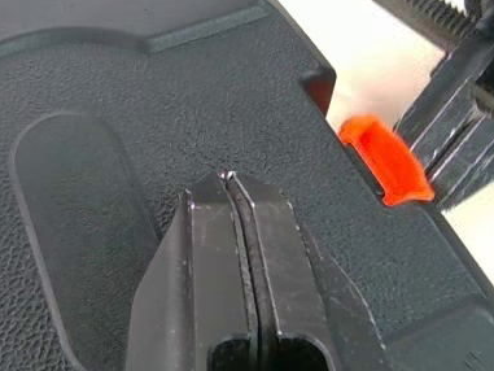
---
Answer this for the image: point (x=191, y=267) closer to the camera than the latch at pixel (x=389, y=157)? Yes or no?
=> Yes
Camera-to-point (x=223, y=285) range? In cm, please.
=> 6.4 cm
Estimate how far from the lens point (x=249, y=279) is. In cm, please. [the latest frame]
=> 6.5 cm
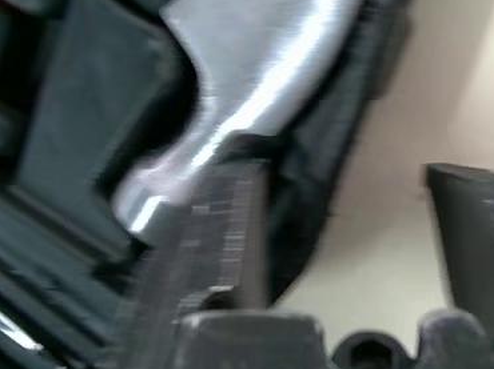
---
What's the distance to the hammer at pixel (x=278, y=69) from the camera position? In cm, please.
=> 10.0 cm
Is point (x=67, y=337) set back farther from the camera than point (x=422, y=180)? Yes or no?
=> Yes
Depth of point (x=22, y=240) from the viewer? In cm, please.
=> 13.1 cm
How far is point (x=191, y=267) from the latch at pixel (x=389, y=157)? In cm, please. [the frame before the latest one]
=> 7.2 cm
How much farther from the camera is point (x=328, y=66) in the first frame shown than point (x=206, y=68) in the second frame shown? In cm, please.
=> 2.5 cm
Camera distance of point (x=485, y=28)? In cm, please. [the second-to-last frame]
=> 13.3 cm
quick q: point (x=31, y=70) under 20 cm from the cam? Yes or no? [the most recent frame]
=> Yes
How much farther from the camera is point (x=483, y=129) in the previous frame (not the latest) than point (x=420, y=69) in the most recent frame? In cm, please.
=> 2.5 cm
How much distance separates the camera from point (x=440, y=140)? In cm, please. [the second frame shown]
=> 10.8 cm
